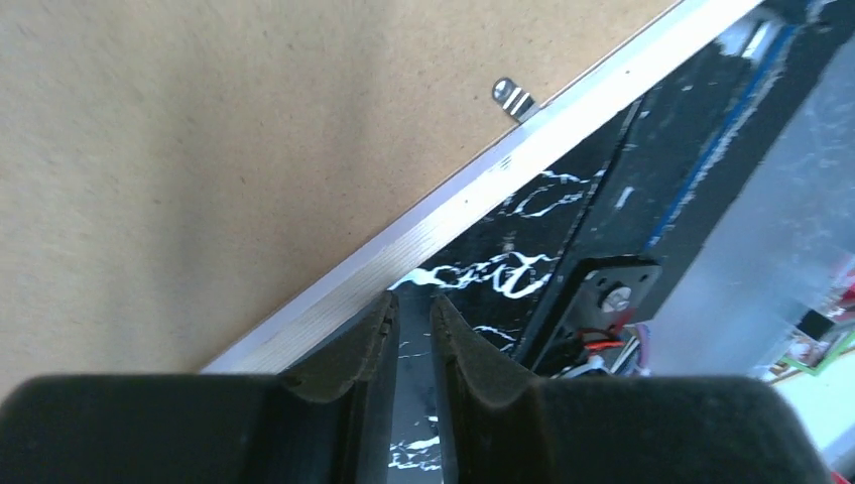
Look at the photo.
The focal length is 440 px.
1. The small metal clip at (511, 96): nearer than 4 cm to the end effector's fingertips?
No
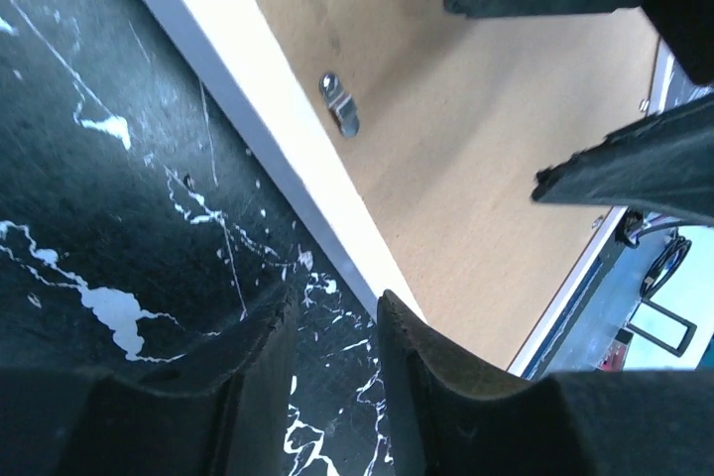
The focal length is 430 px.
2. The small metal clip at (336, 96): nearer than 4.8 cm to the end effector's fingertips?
No
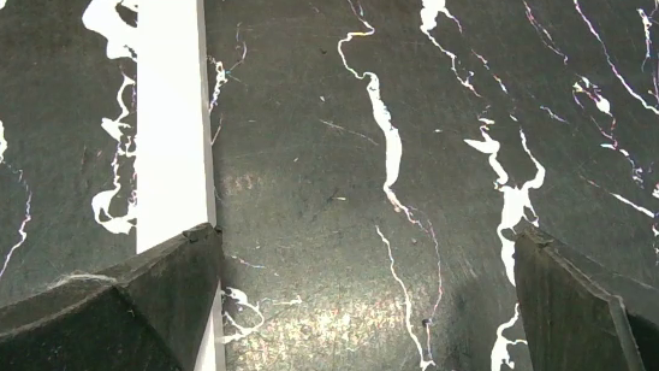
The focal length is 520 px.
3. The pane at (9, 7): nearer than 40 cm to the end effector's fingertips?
Yes
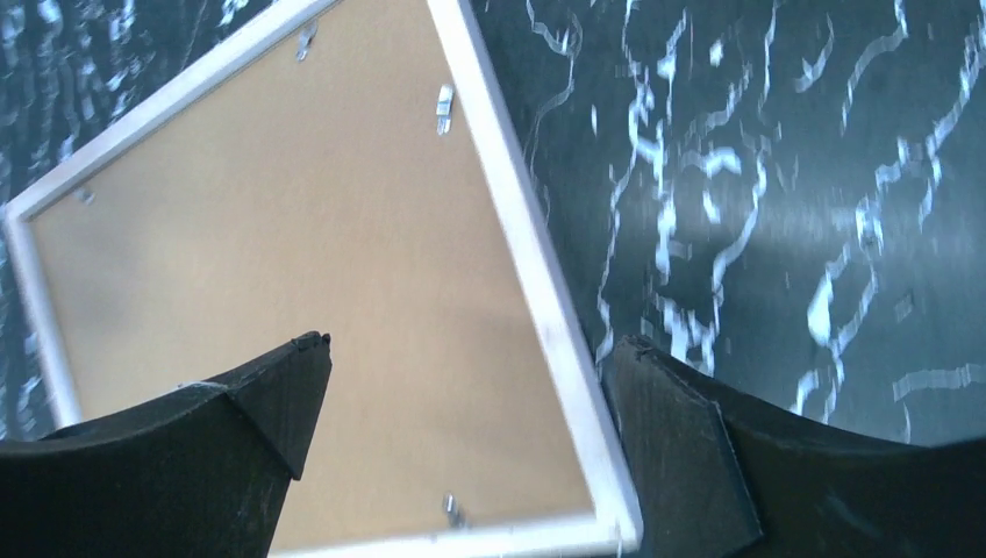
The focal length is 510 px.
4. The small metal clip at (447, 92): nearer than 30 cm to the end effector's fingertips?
Yes
